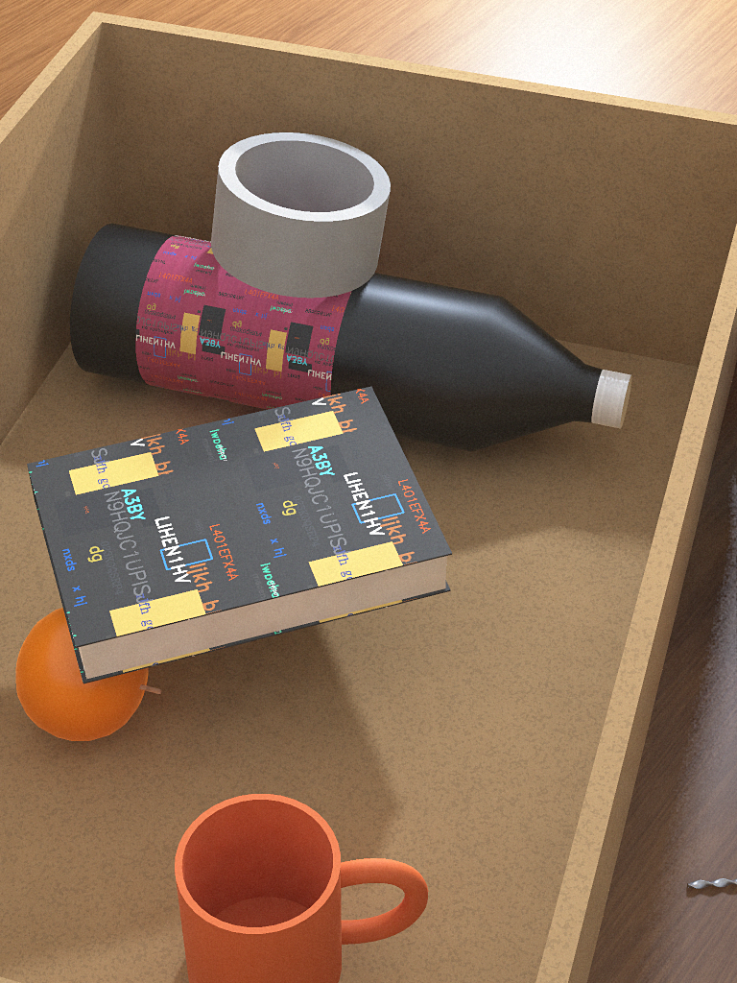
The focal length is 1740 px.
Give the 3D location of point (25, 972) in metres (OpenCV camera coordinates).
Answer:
(-0.148, 0.207, 0.751)

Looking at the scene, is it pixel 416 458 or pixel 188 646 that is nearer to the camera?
pixel 188 646

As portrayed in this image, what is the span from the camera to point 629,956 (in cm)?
76.2

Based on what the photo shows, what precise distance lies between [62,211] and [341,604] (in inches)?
13.33

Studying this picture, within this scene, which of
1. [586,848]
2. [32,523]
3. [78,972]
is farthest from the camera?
[32,523]

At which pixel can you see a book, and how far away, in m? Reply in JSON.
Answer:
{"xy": [235, 532], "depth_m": 0.813}

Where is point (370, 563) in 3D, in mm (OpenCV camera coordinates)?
(1, 33, 799)

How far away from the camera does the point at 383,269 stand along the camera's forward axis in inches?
42.07

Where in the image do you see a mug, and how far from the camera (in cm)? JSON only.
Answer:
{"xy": [273, 884], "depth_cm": 76.8}

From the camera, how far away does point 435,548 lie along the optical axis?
2.642 ft

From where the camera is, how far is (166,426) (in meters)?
1.006

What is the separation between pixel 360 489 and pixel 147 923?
8.75 inches

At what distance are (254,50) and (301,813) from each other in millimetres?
469

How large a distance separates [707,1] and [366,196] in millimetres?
537

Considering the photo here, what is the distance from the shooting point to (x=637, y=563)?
92.9 cm

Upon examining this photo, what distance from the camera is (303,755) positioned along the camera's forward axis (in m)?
0.836

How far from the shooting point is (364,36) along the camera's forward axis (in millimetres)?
1334

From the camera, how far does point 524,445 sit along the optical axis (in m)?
0.996

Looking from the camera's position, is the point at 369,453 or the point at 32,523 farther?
the point at 32,523
